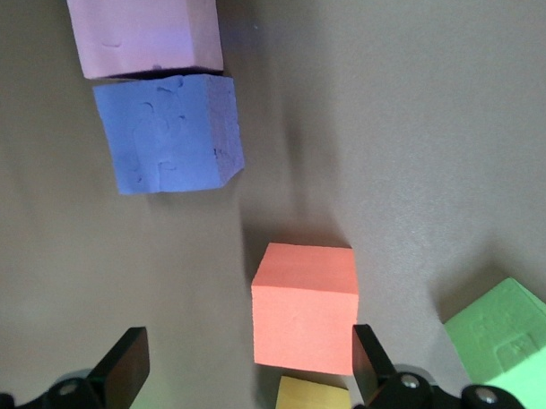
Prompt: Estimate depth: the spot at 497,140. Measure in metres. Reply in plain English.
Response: The spot at 497,140 has a depth from the camera of 0.213 m.

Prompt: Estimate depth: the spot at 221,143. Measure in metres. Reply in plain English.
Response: The spot at 221,143 has a depth from the camera of 0.195 m.

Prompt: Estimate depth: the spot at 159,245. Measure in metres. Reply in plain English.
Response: The spot at 159,245 has a depth from the camera of 0.271 m.

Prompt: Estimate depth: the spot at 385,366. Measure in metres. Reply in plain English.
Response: The spot at 385,366 has a depth from the camera of 0.116 m.

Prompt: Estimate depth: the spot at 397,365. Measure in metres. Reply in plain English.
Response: The spot at 397,365 has a depth from the camera of 0.275 m.

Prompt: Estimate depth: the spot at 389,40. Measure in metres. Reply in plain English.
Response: The spot at 389,40 has a depth from the camera of 0.205 m.

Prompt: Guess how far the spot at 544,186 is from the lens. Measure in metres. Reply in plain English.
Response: The spot at 544,186 appears at a camera distance of 0.217 m.

